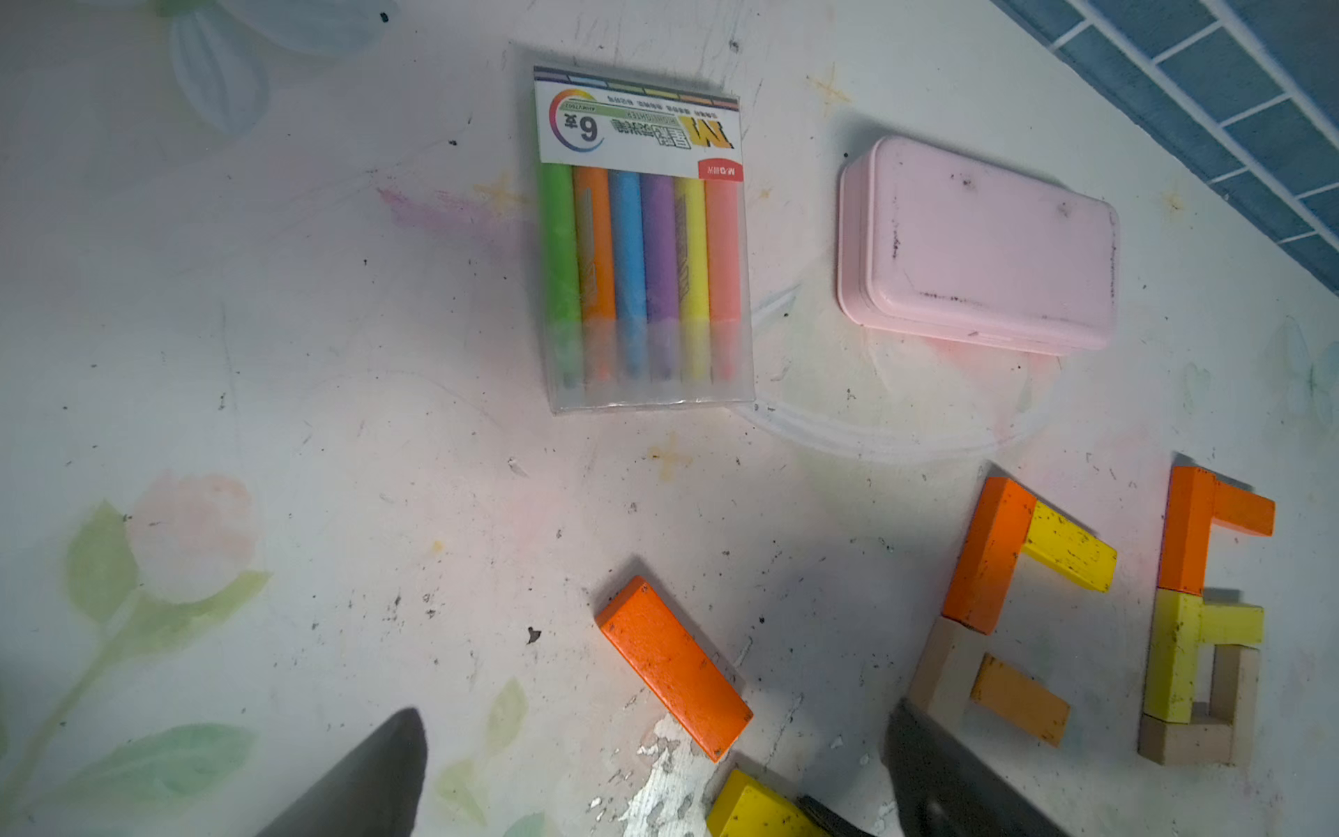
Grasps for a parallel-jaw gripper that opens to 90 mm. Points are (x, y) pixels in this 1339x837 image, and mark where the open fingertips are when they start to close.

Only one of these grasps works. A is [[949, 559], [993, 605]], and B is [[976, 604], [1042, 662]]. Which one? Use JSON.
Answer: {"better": "A", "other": "finger_hits_object"}

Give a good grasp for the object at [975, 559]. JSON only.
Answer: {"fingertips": [[922, 585], [999, 635]]}

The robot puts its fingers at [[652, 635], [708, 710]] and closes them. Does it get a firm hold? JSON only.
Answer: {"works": false, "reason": "too_narrow"}

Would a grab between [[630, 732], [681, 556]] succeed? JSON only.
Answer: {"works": true}

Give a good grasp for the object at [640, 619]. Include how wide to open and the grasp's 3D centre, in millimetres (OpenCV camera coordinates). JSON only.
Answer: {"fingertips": [[635, 709], [709, 624]], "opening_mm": 51, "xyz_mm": [9, 100, 230]}

